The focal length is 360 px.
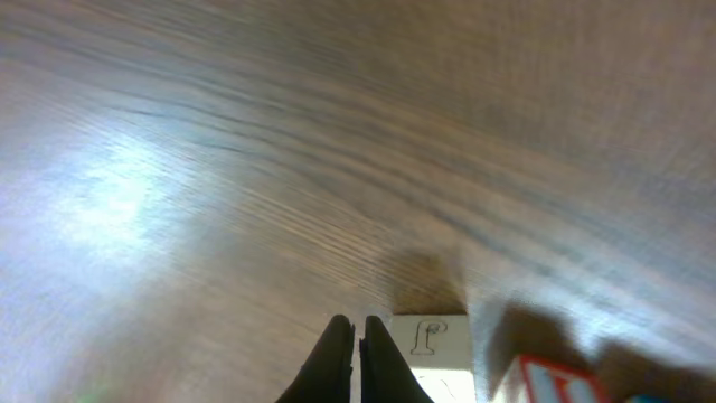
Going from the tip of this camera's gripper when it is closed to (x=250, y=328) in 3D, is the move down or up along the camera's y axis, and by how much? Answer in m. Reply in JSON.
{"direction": "down", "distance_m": 0.026}

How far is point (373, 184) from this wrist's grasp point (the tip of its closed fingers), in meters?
0.056

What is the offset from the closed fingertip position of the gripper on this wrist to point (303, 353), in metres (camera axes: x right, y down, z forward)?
(-0.024, 0.036, 0.074)

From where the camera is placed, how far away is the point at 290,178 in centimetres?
14.0

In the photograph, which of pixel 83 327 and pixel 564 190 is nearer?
pixel 564 190

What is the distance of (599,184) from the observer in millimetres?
115

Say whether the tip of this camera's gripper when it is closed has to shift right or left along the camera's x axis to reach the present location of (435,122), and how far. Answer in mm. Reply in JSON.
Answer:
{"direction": "right", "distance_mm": 27}

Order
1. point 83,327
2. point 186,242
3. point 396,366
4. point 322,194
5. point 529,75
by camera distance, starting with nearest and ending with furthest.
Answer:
point 396,366, point 529,75, point 322,194, point 186,242, point 83,327

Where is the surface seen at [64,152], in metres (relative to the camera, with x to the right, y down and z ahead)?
(-0.131, -0.021, 0.162)

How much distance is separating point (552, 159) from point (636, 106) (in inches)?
1.04

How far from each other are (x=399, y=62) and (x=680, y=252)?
4.32 inches

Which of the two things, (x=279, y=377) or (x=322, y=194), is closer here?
(x=322, y=194)

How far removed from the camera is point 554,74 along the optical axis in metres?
0.108

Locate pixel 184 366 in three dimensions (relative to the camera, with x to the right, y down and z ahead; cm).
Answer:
(-9.1, 8.9, 19.2)

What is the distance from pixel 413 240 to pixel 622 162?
0.071m

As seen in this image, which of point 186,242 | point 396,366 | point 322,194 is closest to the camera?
point 396,366

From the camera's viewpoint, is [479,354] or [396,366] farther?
[479,354]

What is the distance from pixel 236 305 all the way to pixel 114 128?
0.093 meters

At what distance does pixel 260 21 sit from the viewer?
0.123 m

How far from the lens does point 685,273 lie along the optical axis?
4.66 inches

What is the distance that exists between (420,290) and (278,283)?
0.061 meters

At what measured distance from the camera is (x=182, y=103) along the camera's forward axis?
0.459 ft

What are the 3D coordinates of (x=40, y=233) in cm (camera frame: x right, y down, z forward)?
(-16.0, 1.7, 18.3)

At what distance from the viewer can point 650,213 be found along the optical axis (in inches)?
4.51

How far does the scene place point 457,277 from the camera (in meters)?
0.138

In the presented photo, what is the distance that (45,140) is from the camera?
0.531 feet

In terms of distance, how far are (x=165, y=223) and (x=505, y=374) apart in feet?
0.521
